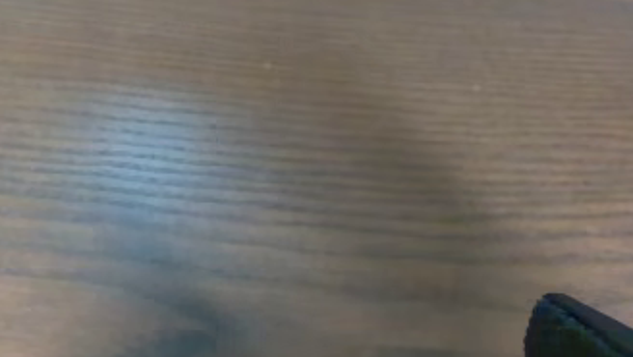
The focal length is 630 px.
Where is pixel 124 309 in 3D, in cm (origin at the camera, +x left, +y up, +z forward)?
(6.1, -4.1, 19.5)

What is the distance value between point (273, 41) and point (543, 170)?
120mm

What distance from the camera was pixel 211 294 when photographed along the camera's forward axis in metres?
0.20

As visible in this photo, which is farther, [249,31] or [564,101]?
[564,101]

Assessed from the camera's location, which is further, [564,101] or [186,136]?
[564,101]

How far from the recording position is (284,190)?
0.758 feet

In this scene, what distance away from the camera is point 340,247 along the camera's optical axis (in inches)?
8.90

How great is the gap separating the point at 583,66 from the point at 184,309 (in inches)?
8.40

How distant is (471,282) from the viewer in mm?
234

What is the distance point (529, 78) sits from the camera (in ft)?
0.95

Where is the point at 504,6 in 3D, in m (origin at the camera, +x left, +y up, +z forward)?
(-0.088, 0.083, 0.311)

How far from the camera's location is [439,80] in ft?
0.91

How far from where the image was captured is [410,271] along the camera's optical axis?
0.751 feet

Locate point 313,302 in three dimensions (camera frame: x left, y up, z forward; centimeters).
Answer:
(0.2, -4.0, 21.4)

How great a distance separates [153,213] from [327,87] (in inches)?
3.57

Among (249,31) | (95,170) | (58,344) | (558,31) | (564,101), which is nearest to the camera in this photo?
(58,344)

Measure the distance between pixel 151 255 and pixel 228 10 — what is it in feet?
0.39

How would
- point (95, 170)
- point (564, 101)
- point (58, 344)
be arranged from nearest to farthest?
1. point (58, 344)
2. point (95, 170)
3. point (564, 101)

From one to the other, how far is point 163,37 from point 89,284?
10.8 centimetres

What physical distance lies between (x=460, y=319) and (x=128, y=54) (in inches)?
6.14

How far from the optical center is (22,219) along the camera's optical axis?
198mm

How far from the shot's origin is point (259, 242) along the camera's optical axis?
0.716ft

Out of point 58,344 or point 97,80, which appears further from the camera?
point 97,80
